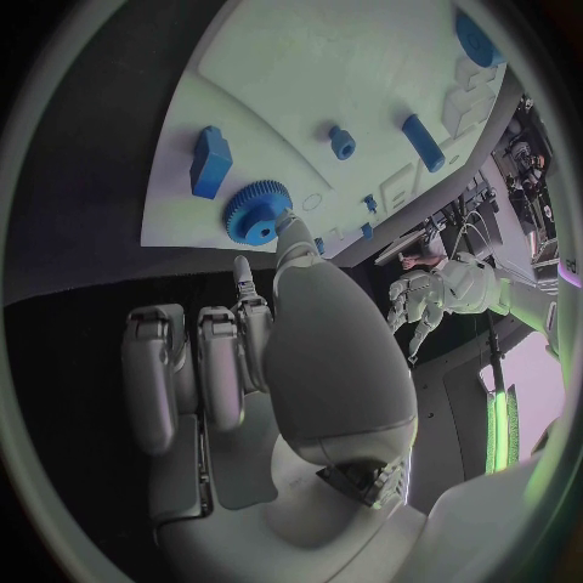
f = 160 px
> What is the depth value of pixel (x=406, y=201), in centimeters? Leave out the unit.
24.6
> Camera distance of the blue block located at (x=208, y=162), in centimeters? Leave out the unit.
5.9
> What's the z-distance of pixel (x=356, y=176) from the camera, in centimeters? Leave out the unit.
14.0
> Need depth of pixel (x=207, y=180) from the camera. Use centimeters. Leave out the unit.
6.6
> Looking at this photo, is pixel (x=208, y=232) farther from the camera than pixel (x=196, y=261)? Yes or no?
No.
